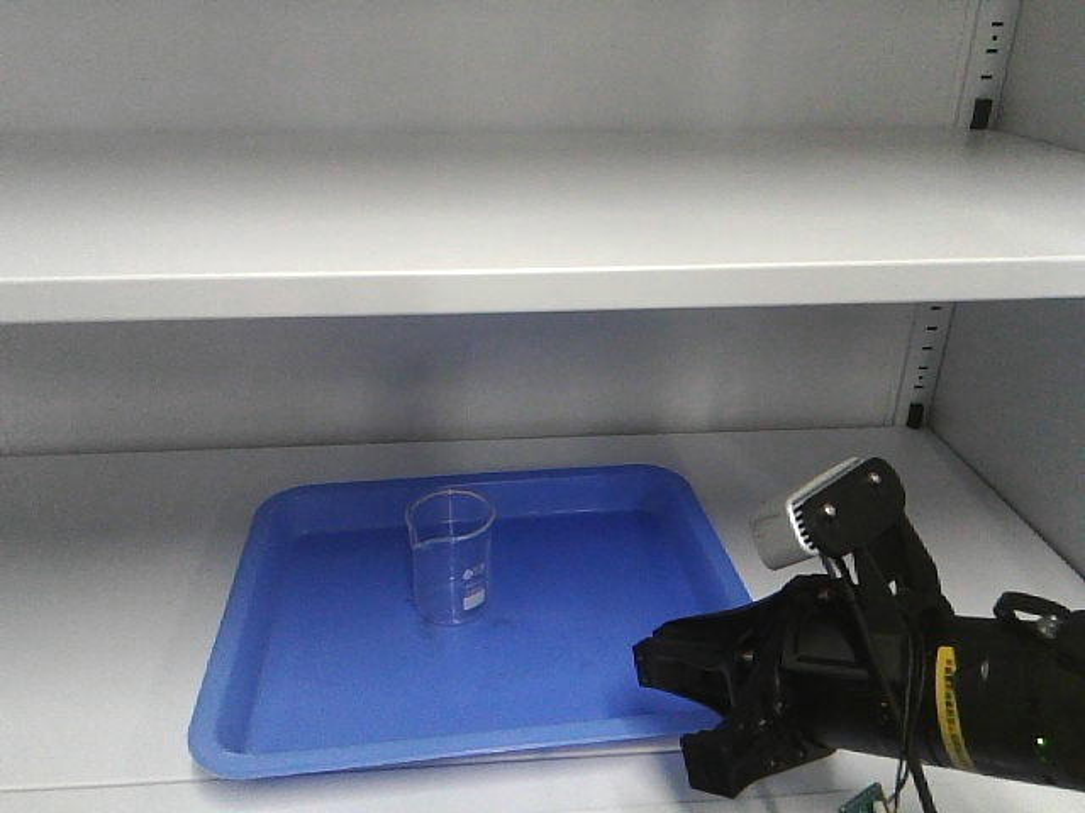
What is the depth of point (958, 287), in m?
0.37
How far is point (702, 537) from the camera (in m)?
0.60
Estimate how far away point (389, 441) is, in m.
0.78
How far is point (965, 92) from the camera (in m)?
0.68
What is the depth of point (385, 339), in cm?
74.4
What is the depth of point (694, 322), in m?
0.76
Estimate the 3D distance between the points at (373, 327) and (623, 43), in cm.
31.4
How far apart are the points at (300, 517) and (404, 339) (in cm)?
19.2
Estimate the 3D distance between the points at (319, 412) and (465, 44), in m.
0.34
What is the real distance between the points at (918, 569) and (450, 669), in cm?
28.9
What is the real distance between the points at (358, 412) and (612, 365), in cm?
24.0
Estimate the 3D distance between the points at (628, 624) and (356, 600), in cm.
18.7
